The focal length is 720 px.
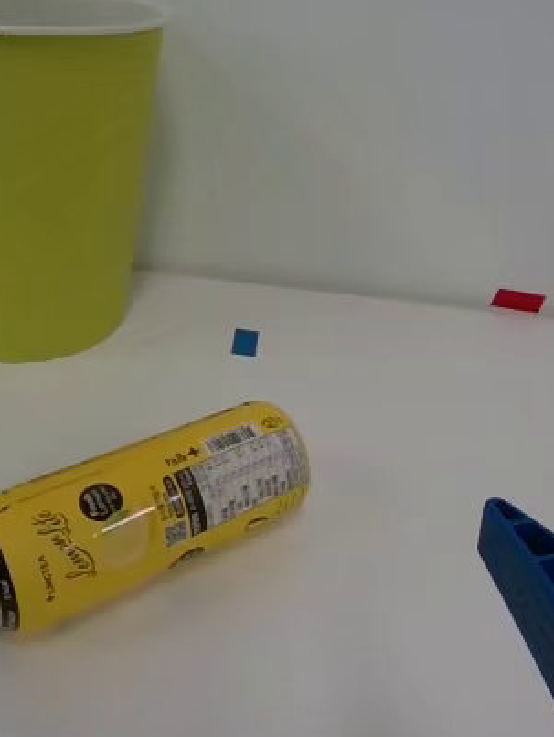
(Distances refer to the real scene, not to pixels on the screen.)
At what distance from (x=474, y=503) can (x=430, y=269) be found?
26.3 cm

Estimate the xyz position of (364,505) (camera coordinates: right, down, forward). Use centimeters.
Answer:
(5.0, 7.9, 42.8)

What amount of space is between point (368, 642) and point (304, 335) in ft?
0.918

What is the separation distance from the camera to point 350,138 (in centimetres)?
58.1

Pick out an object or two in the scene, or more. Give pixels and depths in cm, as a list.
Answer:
- green bin [10,172]: 40.6 cm
- bottle [138,520]: 32.4 cm

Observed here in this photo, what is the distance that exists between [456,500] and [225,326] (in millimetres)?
227

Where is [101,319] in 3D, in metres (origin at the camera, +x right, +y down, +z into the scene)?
(-0.129, -0.036, 0.520)

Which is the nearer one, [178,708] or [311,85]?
[178,708]

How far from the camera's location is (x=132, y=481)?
0.330 metres

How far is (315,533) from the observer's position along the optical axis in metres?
0.404

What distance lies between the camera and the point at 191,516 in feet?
1.115

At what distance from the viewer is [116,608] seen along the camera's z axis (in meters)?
0.343

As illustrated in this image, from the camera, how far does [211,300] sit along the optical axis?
1.992 feet

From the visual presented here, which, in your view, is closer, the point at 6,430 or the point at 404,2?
the point at 6,430

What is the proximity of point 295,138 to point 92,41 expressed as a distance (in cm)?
23.2

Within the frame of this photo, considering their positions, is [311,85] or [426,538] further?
[311,85]

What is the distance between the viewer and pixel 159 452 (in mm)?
347

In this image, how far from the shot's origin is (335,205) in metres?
0.614
